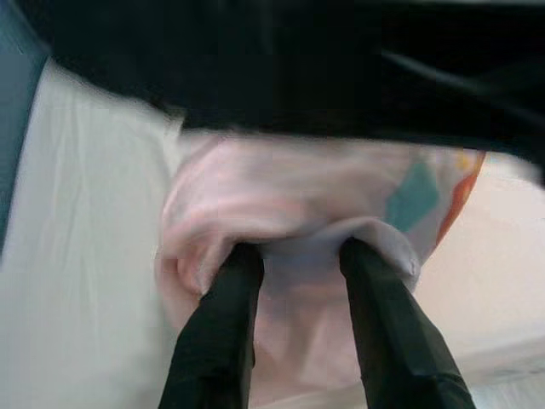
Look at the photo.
Question: The point at <456, 295> is how far from the camera?
Answer: 10.6 inches

Question: Where along the depth axis is the point at <426, 328>, counting from the camera?
Answer: 2.6 inches

Question: The point at <268, 193> or the point at <95, 247>: which one is nearer the camera?
Answer: The point at <268, 193>

Question: Of the point at <51, 253> and the point at <25, 131>, which sits deeper in the scene?
Answer: The point at <25, 131>

Question: Estimate the real-world distance between the point at <268, 193> and the point at <426, 328>.
Answer: 2.0 inches

Question: So is the point at <142, 152> further from the camera than 30 inches, would you say? (Y/N)
Answer: N

